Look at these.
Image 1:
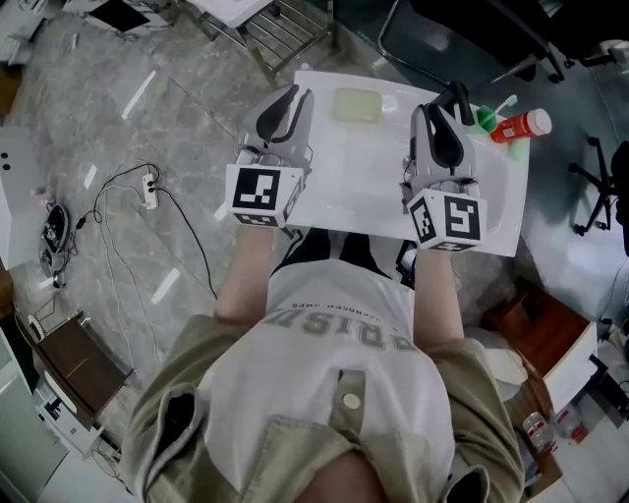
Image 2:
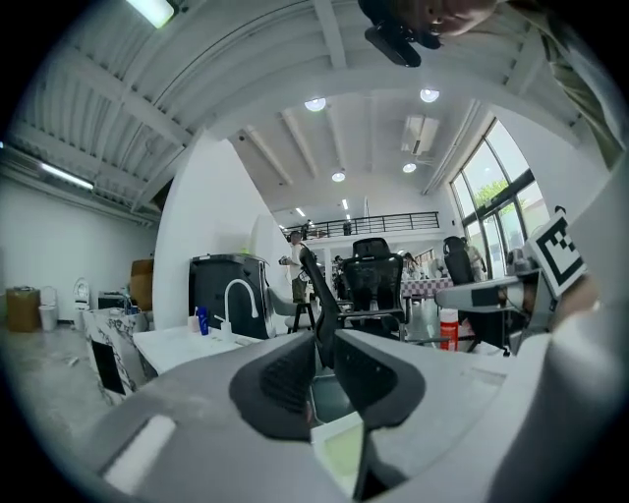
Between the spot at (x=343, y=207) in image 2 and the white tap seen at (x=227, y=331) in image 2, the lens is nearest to the white tap seen at (x=227, y=331) in image 2.
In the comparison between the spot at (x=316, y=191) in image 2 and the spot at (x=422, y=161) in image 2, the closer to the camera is the spot at (x=422, y=161) in image 2.
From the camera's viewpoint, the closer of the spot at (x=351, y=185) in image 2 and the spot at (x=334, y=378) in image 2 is the spot at (x=334, y=378) in image 2.
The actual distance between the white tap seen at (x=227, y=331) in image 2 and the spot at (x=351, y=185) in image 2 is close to 7.10 meters.
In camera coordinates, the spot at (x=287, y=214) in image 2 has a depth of 7.71 meters.
